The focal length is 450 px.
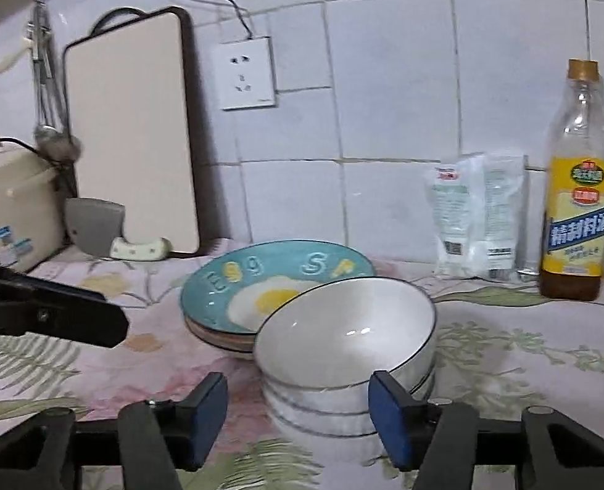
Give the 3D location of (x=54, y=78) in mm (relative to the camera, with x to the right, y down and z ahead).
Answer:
(-443, -310, 707)

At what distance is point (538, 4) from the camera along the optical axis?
1.310 feet

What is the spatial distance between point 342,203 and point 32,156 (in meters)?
0.524

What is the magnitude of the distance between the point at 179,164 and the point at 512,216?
44.0 centimetres

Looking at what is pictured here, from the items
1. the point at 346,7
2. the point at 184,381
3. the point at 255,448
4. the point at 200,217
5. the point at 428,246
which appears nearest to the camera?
the point at 255,448

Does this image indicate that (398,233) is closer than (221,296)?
No

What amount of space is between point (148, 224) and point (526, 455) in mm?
671

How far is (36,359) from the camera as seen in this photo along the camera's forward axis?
45.6cm

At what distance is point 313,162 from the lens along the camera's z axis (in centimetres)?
59.3

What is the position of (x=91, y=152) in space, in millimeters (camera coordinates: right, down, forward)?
(-347, -158, 697)

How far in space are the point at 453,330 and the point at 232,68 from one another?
424 mm

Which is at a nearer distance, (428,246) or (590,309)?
(590,309)

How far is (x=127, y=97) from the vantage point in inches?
24.91

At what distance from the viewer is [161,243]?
2.160ft

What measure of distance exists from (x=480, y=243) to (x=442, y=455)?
1.486 feet

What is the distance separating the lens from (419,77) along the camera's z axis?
49.3 centimetres

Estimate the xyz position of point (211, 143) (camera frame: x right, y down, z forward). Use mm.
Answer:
(-129, -147, 643)

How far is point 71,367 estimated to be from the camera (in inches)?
17.22

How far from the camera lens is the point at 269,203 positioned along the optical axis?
0.645 meters

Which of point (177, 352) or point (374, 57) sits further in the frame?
point (374, 57)

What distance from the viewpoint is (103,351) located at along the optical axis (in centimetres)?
46.0

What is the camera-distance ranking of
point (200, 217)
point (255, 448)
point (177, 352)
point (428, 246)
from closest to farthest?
point (255, 448) → point (177, 352) → point (428, 246) → point (200, 217)

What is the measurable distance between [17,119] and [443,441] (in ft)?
3.290
